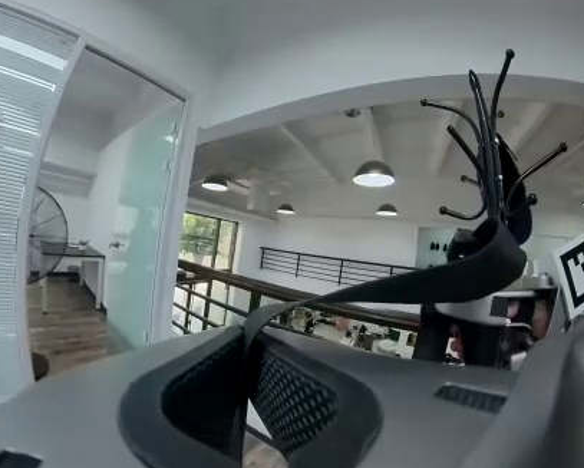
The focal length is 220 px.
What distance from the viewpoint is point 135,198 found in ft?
4.791

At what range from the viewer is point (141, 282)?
1.359m

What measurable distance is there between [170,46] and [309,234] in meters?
5.961

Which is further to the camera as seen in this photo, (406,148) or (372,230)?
(372,230)

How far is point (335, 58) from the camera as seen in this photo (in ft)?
3.655

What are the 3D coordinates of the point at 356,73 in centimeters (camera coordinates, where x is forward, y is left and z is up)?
(105.3, -40.0, 88.0)

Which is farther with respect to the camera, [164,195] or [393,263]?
[393,263]

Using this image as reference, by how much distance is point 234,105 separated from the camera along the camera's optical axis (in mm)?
1439

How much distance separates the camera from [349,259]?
6.304 metres

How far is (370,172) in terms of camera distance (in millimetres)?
2483

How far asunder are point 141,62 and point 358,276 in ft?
21.334

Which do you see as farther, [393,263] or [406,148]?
[393,263]

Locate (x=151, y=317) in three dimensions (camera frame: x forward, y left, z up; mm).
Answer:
(1287, 974, -626)

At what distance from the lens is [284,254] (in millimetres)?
6944

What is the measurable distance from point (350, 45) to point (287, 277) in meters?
6.352

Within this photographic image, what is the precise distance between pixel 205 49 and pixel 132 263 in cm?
196.6

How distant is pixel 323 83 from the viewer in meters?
1.138
